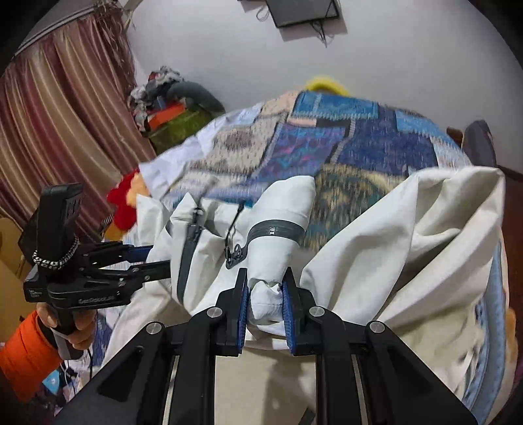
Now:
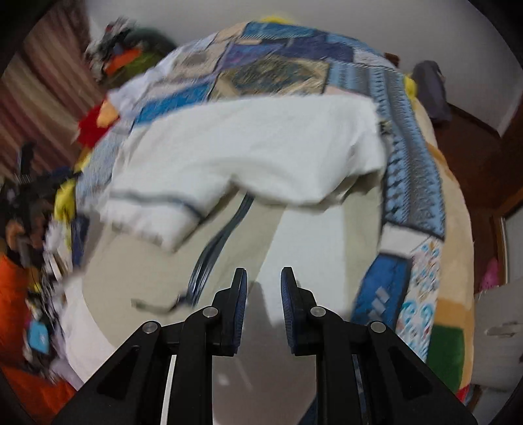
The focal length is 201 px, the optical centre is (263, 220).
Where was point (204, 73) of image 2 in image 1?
[249, 165]
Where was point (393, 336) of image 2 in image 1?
on the gripper
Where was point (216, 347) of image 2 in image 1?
on the gripper
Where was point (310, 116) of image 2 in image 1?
hidden
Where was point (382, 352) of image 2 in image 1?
on the gripper
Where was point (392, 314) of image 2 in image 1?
out of view
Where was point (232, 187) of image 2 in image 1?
out of view
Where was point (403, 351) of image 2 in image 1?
on the gripper
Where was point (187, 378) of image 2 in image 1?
on the gripper
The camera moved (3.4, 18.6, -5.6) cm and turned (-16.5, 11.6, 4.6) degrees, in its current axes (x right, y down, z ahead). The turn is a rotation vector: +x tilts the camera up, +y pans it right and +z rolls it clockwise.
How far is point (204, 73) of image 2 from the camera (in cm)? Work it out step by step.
In image 1: (249, 165)
Lens distortion: too large to triangulate
Estimated depth ≈ 47.6 cm
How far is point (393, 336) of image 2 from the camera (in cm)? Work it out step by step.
In image 1: it moves with the camera, so can't triangulate
Estimated depth ≈ 5.3 cm
